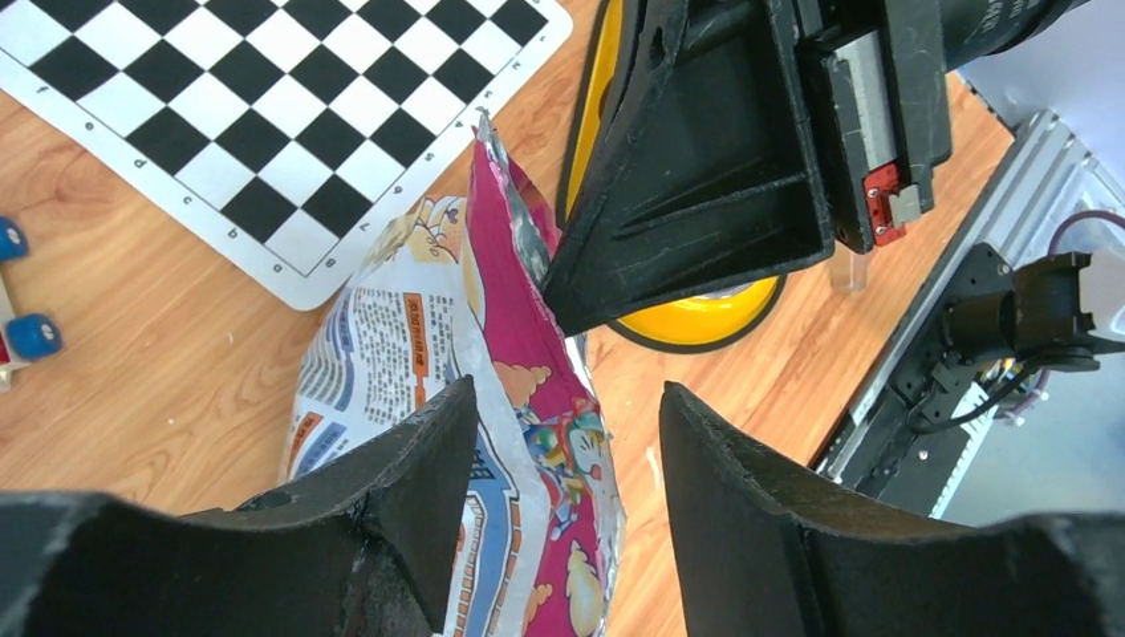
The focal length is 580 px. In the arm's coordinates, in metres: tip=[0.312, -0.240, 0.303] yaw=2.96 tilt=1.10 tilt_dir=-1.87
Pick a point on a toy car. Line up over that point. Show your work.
Toy car: at (29, 335)
Going straight down, the gripper lands at: (549, 396)
Gap right in the picture ≈ -0.269 m
Gap up in the picture ≈ 0.044 m
Picture right, in the arm's axes = (cos(yaw), sin(yaw)) = (cos(2.96), sin(2.96)) = (-0.984, 0.181)
Picture up, in the arm's axes = (-sin(yaw), cos(yaw)) = (-0.181, -0.984)
Move = gap right × picture right + gap up × picture up = -0.269 × (-0.984, 0.181) + 0.044 × (-0.181, -0.984) = (0.257, -0.092) m
New position = tip + move = (0.312, -0.240) + (0.257, -0.092) = (0.569, -0.332) m
Distance to move = √(0.257² + (-0.092)²) = 0.273 m
Already lined up (within 0.02 m)? 0.273 ≥ 0.02, so no
